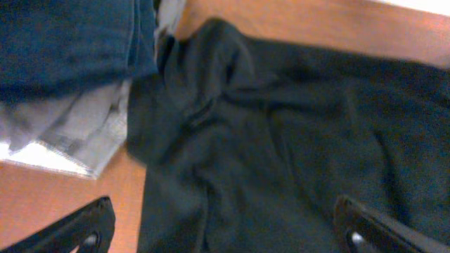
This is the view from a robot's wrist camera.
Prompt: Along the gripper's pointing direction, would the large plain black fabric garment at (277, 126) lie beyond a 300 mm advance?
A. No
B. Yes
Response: A

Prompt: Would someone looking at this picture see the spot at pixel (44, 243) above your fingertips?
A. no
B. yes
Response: A

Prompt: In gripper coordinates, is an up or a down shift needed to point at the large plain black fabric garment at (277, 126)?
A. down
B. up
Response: A

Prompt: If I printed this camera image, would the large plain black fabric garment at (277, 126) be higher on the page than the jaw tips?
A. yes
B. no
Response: A

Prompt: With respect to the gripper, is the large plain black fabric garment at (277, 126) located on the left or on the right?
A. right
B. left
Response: A

